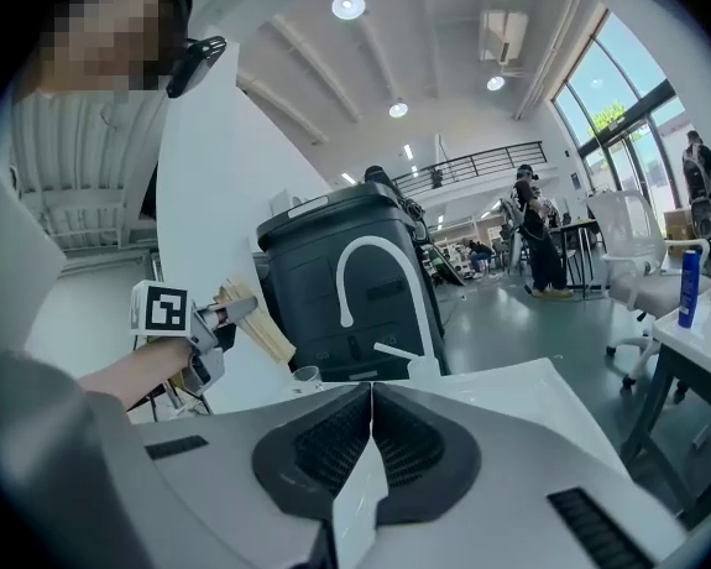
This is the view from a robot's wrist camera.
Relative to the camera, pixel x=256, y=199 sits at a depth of 1.72 metres.
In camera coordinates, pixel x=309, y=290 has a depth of 0.61 metres.
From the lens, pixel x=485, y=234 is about 4.41 metres away.
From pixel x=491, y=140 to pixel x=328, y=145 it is 4.86 metres.
